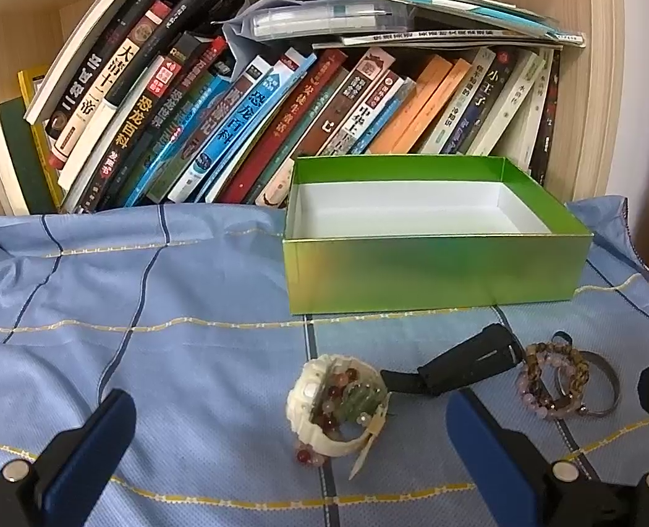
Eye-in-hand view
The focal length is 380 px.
Pixel 362,389 sits 22.7 cm from the camera.
Measured from the camera, pixel 225,237 sits behind pixel 526,454 by 35.9 cm.
In this photo, of pixel 54,329 and pixel 163,243, the one closer to the camera is pixel 54,329.
Along the camera's viewing axis, pixel 254,74 is 39.7 cm out.
Pixel 123,63 sits 36.3 cm from the camera.
From pixel 225,237 to pixel 54,329 it is 22.0 cm.
